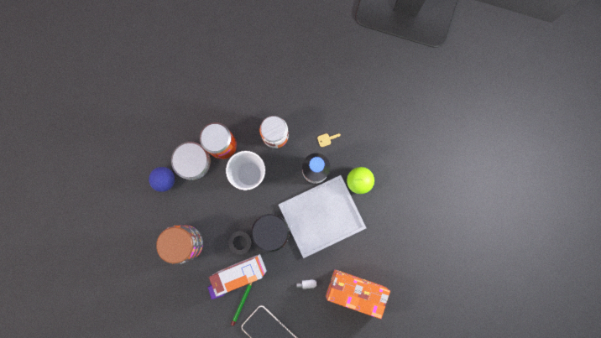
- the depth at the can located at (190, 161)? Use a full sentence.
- Along the camera's viewing axis, the can located at (190, 161) is 1.27 m out.
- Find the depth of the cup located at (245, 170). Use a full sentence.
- The cup located at (245, 170) has a depth from the camera of 1.30 m.
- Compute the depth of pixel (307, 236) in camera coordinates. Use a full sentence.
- By my estimate, pixel (307, 236) is 1.29 m from the camera.
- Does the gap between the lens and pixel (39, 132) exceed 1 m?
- Yes
